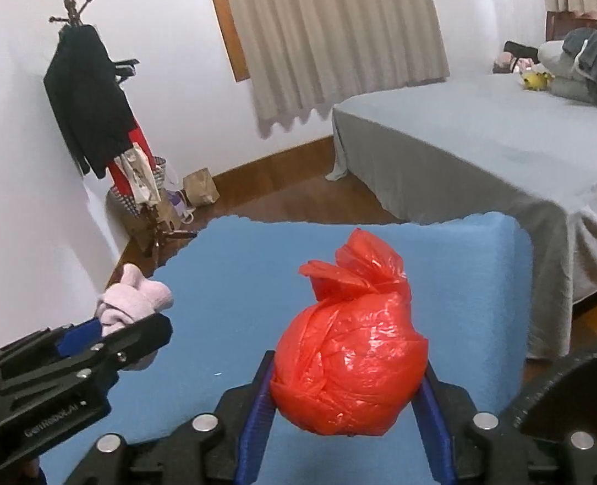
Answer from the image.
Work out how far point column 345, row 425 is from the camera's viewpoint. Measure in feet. 0.3 feet
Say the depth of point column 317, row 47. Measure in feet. 7.0 feet
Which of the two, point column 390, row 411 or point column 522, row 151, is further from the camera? Point column 522, row 151
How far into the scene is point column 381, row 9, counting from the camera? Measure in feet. 6.7 feet
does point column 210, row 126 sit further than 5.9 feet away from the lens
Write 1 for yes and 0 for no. 1
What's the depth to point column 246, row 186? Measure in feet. 8.3 feet
